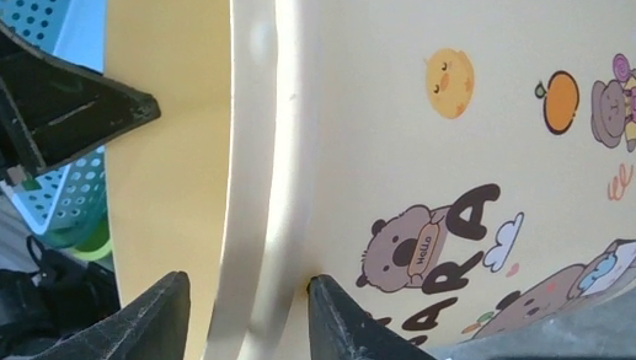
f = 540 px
(1) From where this photo was taken, how far away is the bucket near (476, 109) (mm)? Return JSON.
Solution: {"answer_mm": 160}
(2) From where this photo was taken, how far away is point (416, 130) (mm)? Return JSON.
Solution: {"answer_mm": 148}
(3) From where this photo was taken, how far away is point (477, 35) (mm)? Return JSON.
Solution: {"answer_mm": 161}
(4) From where this photo was taken, how far away is point (413, 21) (mm)? Return JSON.
Solution: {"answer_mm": 147}
(5) From where this photo was taken, how far away is point (385, 272) (mm)? Return JSON.
Solution: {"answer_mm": 155}
(6) From where this photo was taken, how far away is point (177, 227) (mm)? Return JSON.
Solution: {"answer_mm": 305}
(7) Can you tell me whether point (402, 53) or point (138, 229) is closer to the camera? Return JSON.
Solution: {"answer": "point (402, 53)"}
(8) Can you estimate how far the bucket near (476, 109) is from point (402, 53) (mm)? Return JSON.
Solution: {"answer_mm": 31}
